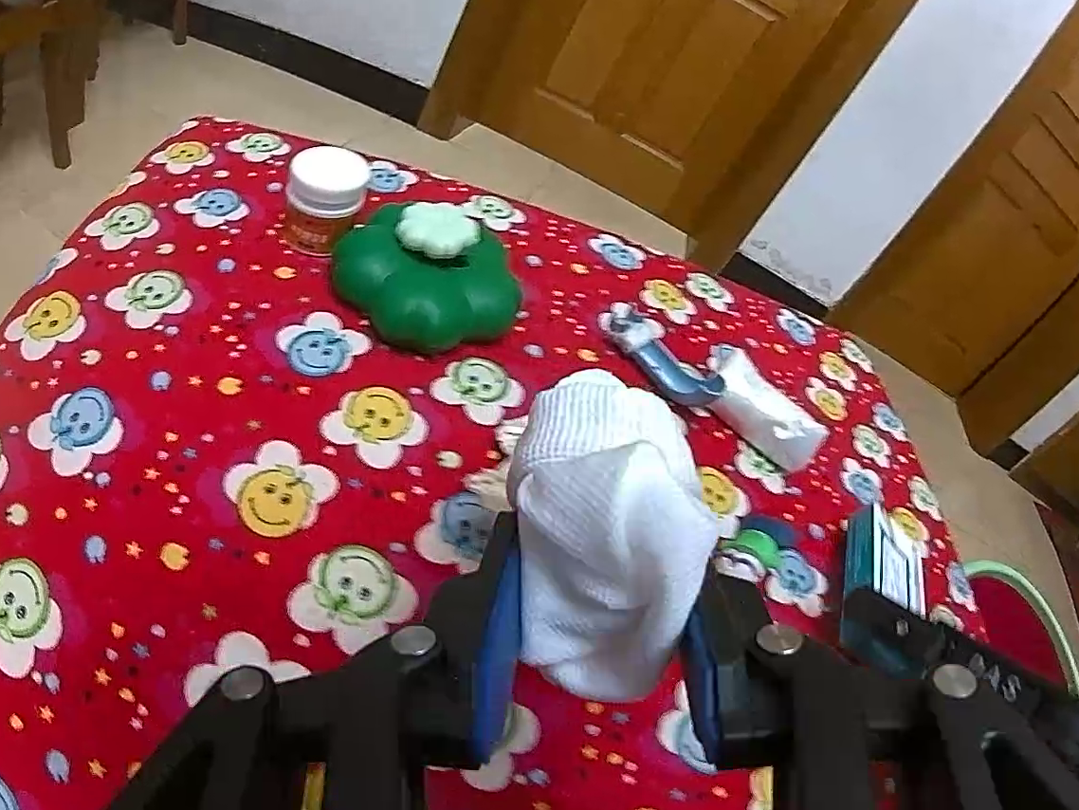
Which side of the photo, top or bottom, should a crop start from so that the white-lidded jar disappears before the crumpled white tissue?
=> Top.
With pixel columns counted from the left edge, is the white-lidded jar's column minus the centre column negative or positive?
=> Negative.
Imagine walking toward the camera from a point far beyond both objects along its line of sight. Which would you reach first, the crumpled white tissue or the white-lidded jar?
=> The white-lidded jar.
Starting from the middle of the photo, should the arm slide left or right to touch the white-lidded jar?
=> Left.
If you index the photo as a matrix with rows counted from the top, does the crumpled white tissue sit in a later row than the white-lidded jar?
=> Yes.
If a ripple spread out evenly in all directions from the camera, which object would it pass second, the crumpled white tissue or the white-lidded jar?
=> The white-lidded jar.
